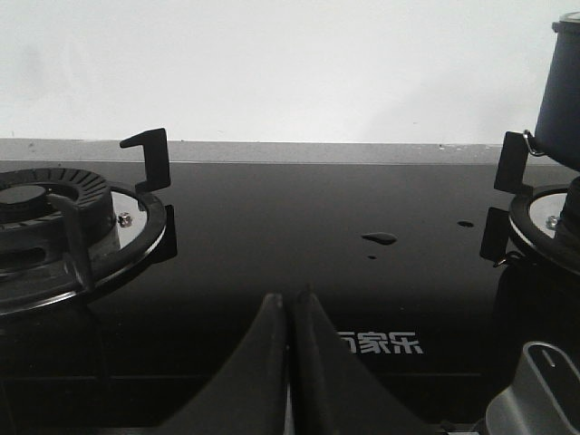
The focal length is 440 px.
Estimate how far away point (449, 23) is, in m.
0.515
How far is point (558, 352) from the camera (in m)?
0.212
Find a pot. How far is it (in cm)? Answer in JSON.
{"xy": [563, 85], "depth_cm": 28.9}
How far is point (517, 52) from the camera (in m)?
0.529
